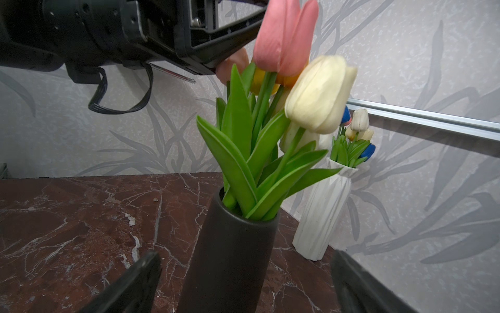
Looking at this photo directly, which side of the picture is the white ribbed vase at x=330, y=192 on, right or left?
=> right
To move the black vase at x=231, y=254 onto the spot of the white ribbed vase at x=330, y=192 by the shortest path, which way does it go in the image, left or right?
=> right
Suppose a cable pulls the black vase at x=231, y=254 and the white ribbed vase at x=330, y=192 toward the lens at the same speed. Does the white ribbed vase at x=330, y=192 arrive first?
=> no
